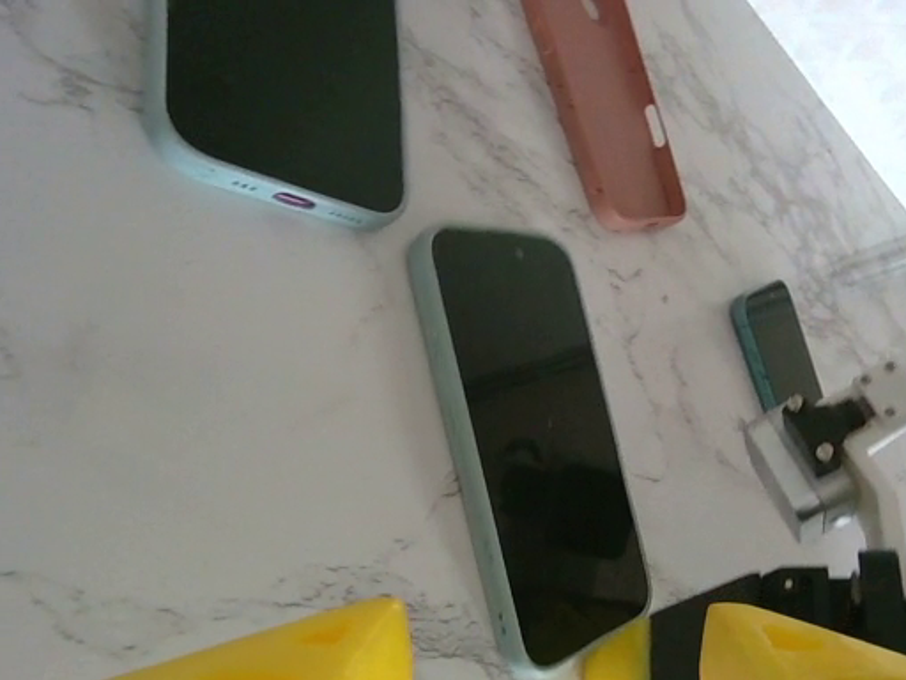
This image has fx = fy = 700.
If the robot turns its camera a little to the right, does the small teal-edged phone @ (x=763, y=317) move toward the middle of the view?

Yes

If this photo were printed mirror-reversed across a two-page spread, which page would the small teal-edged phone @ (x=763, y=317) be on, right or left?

Left

